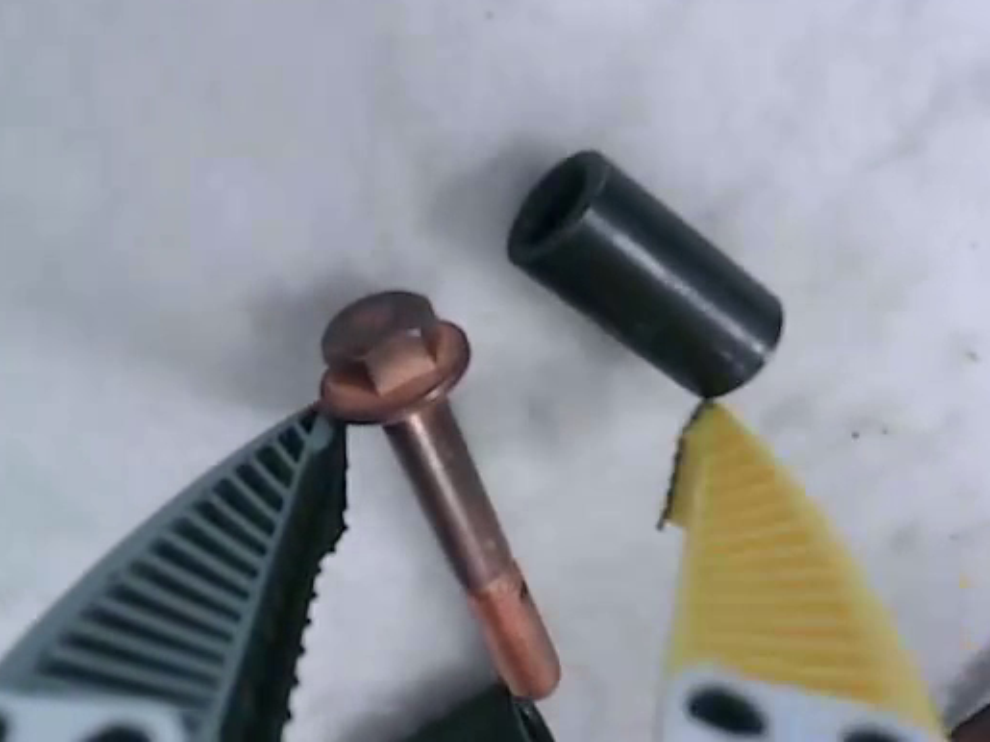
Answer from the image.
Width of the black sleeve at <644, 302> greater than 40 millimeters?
No
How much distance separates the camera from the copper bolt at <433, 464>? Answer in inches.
Around 4.7 inches
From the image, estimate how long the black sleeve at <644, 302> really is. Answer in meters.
Around 0.040 meters
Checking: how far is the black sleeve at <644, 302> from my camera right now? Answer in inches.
Around 4.5 inches
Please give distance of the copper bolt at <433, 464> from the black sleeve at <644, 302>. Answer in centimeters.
Around 3.6 centimeters
